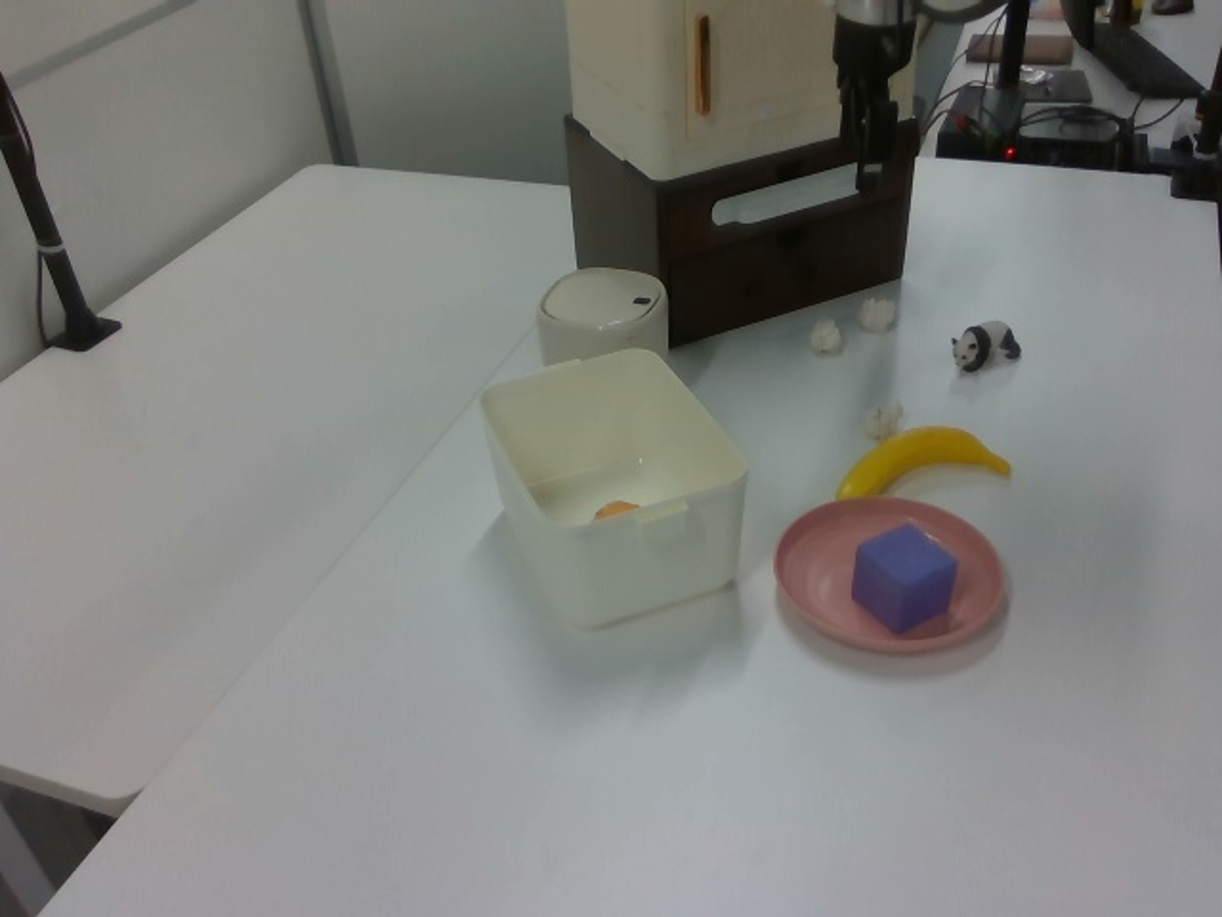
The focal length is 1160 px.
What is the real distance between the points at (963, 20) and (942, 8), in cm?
2.5
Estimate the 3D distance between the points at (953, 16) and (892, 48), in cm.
14.9
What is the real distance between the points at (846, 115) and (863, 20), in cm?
17.2
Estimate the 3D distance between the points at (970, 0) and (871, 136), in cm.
20.4
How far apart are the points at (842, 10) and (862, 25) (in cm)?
3.4
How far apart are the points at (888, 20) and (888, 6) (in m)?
0.013
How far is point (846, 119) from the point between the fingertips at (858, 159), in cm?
4.8
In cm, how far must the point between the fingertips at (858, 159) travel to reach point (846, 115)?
5.1
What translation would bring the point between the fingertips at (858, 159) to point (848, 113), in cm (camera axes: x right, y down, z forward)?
-0.8, -5.0, 0.9
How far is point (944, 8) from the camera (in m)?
0.920
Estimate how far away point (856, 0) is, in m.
1.039
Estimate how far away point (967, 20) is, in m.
0.933
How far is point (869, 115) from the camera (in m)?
1.089
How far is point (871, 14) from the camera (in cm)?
104.1
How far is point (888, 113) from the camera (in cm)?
108.7
